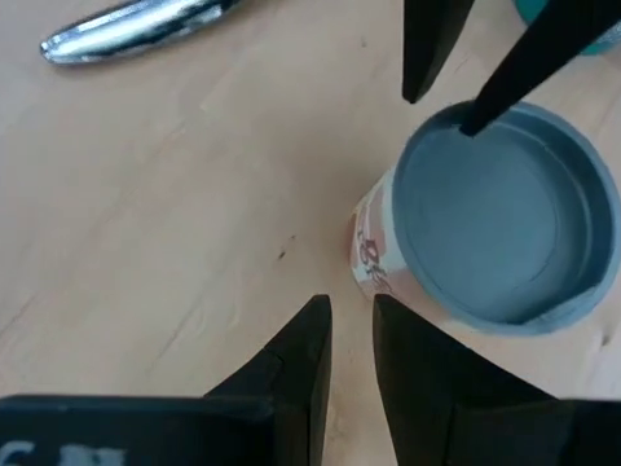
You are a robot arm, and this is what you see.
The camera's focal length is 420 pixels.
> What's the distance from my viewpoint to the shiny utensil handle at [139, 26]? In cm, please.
15.6
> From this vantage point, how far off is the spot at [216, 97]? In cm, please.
16.2
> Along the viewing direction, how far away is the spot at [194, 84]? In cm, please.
16.2
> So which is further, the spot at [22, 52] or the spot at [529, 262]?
spot at [22, 52]
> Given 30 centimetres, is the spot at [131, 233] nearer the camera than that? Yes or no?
Yes.
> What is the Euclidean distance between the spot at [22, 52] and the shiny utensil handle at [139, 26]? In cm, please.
4.4
